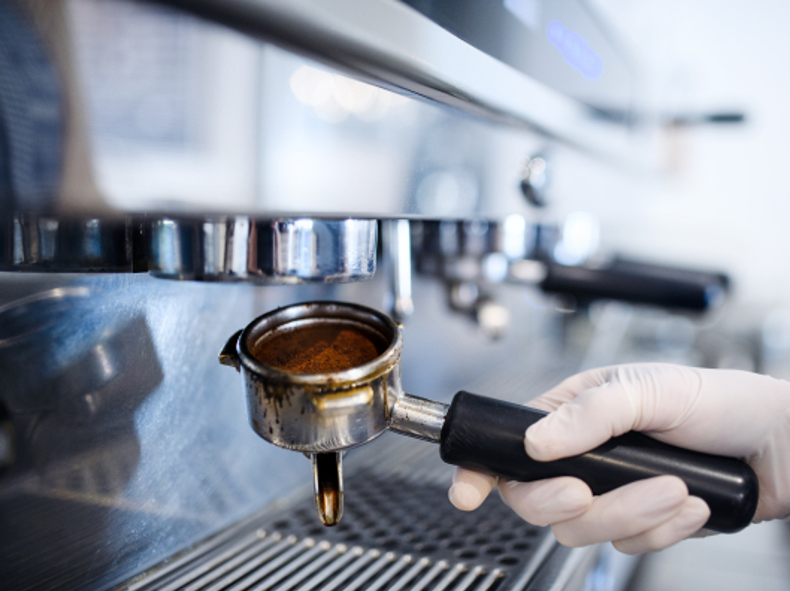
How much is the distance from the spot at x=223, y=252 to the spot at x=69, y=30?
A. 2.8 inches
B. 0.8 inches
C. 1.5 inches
A
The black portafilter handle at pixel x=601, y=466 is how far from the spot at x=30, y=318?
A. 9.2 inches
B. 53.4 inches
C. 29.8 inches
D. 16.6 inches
A
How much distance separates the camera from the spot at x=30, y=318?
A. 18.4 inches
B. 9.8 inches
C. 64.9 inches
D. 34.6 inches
B
